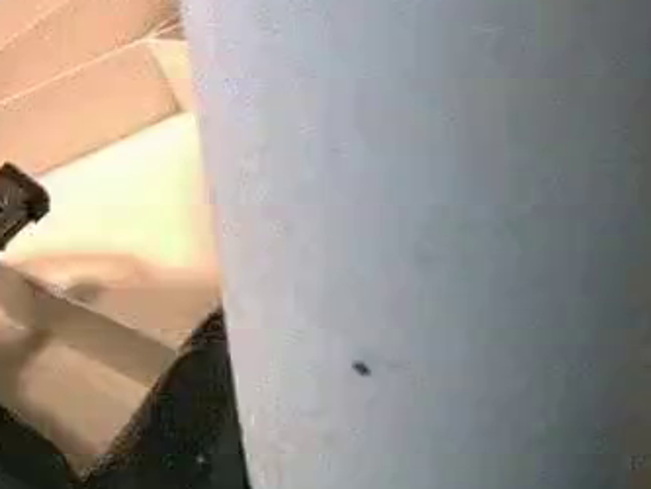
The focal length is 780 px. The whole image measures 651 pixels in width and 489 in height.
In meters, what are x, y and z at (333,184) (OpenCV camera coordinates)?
(0.001, -0.004, 0.048)

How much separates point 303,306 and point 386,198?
0.011 metres

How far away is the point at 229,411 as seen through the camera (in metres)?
0.074

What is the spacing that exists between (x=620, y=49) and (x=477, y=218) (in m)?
0.012

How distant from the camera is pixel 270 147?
50 mm

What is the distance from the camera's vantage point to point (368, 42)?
0.043 meters

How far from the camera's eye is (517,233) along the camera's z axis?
4.6 cm

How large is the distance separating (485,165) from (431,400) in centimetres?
1.8

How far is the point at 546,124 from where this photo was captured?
0.140 feet

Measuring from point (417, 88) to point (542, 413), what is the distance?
24 millimetres

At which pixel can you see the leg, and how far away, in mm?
(517, 247), 46 mm

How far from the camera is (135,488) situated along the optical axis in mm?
64

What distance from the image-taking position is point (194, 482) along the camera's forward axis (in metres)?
0.065

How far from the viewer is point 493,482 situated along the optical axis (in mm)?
55

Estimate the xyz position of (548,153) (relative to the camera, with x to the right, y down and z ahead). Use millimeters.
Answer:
(13, -5, 43)
